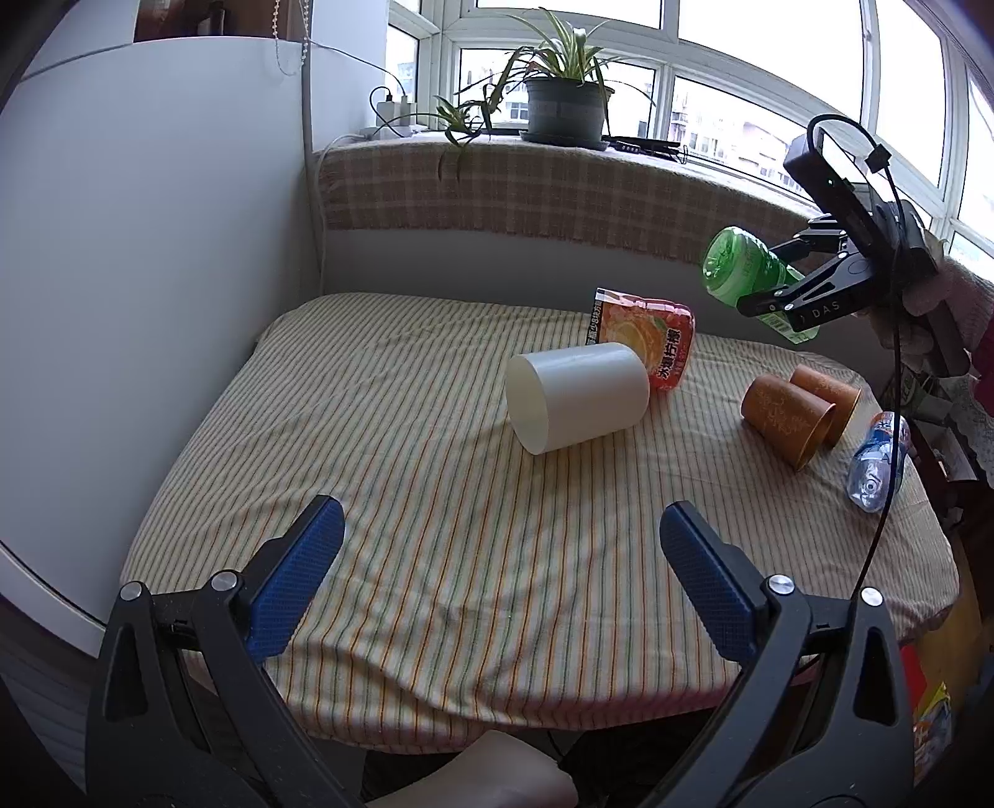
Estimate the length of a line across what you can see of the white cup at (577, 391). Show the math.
Actual size ~ 6.9 cm
Endpoints: (571, 346), (584, 441)
Size in the image = sqrt((584 - 571)**2 + (441 - 346)**2) = 96 px
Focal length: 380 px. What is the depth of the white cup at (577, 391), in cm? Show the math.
Depth = focal length * actual size / size in the image = 380 * 6.9 / 96 = 27.3 cm
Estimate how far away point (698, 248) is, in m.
0.479
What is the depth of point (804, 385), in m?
0.312
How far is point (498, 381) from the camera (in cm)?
35.3
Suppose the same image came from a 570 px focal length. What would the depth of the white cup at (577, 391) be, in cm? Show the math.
Depth = focal length * actual size / size in the image = 570 * 6.9 / 96 = 41.0 cm
